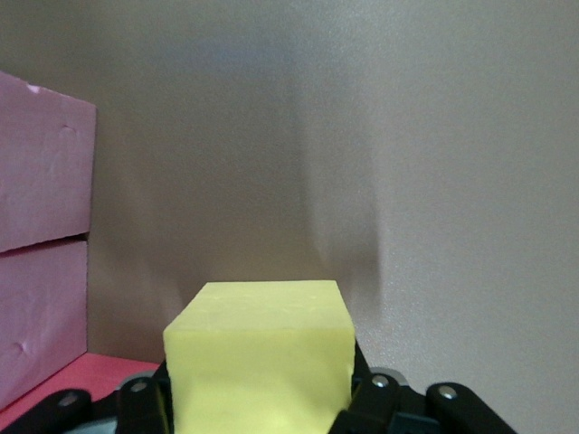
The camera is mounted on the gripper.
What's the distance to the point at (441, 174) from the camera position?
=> Roughly 16.6 centimeters.
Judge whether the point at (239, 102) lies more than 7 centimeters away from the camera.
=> yes
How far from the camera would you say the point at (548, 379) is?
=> 17.1 centimeters from the camera.
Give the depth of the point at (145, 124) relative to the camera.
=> 17.2 centimeters from the camera.
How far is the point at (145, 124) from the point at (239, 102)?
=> Looks like 4.8 centimeters.
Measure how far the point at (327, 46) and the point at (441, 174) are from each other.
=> Estimated: 8.1 centimeters.
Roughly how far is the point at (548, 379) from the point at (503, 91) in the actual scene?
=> They're about 14.2 centimeters apart.
